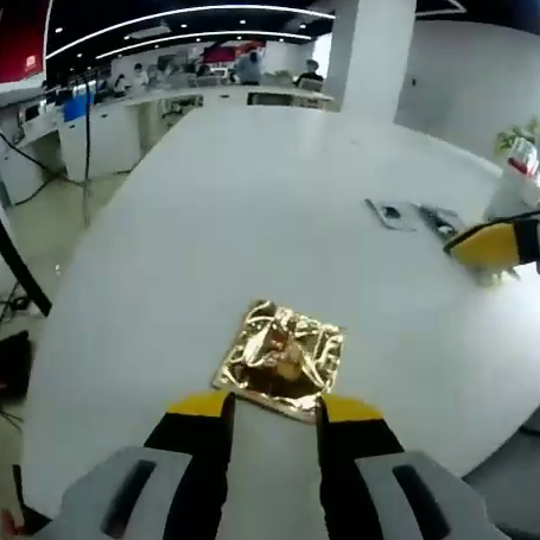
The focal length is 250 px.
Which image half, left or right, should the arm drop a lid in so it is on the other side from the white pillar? left
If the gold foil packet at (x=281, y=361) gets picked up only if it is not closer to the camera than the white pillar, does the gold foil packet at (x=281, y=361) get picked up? no
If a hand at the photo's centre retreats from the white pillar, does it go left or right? left
